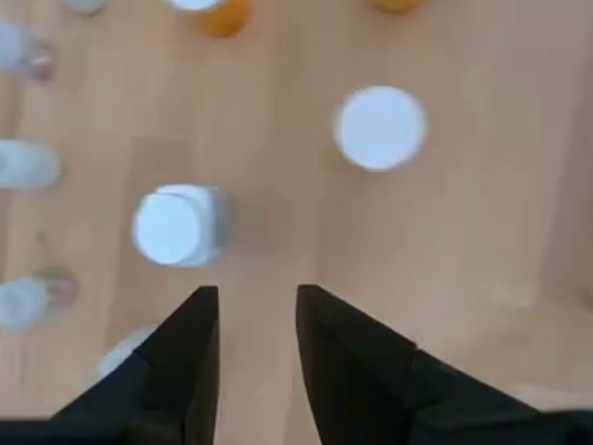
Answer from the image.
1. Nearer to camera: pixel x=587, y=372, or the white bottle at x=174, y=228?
white bottle at x=174, y=228
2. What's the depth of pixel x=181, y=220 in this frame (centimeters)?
27.2
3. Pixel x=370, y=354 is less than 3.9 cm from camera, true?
No
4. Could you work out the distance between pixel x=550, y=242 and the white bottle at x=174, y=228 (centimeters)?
23.6
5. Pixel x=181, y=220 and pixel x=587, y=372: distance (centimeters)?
27.1
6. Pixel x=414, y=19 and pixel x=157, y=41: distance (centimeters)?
17.5
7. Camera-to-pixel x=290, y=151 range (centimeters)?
35.0
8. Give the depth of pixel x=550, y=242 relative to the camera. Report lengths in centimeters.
34.2
